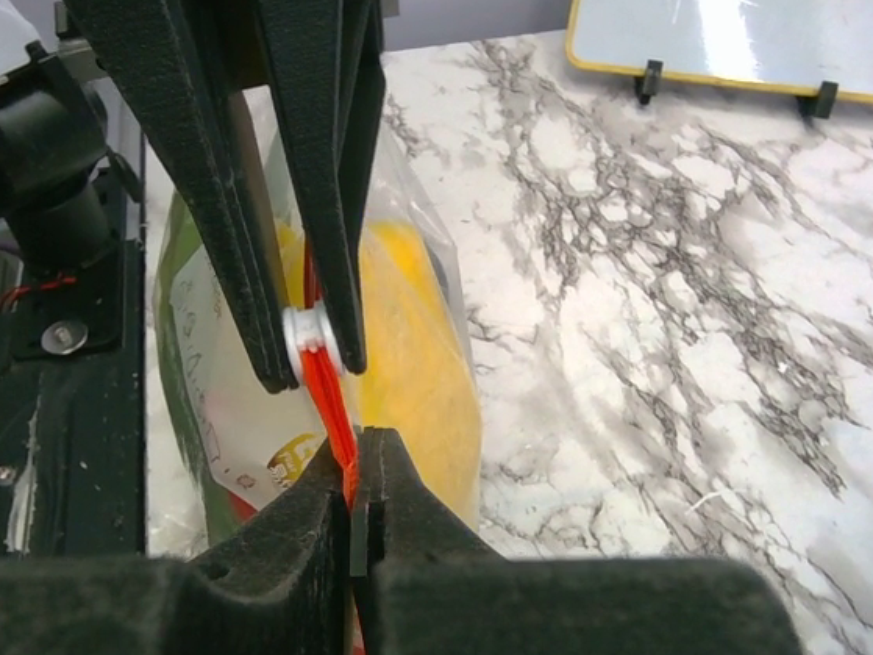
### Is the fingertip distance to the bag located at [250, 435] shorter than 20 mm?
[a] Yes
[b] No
[b] No

